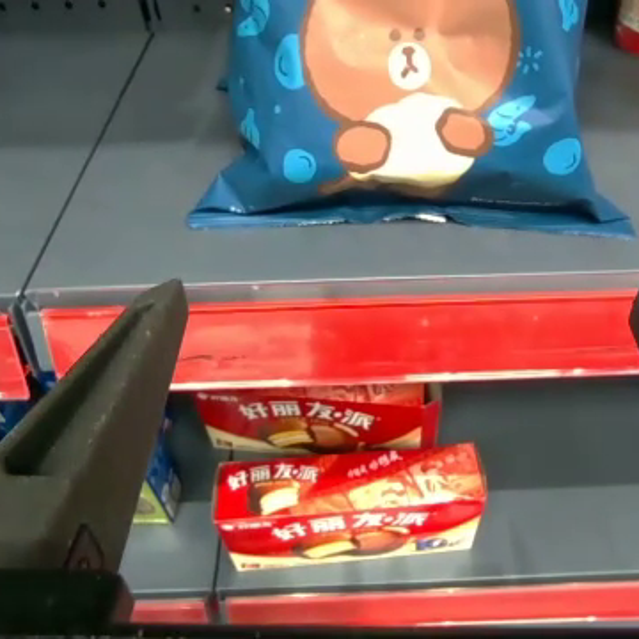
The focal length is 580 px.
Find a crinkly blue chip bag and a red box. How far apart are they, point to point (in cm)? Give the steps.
Crinkly blue chip bag: pixel (400, 96), depth ≈ 23.8 cm
Red box: pixel (309, 512), depth ≈ 49.4 cm
Gap in the image plane ≈ 26.3 cm
Depth gap = 49.4 - 23.8 = 25.6 cm
Distance = sqrt(gap in the image plane^2 + depth gap^2) = sqrt(26.3^2 + 25.6^2) = 36.7 cm
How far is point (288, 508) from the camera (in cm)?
49.4
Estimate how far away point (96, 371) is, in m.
0.093
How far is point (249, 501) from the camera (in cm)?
49.8
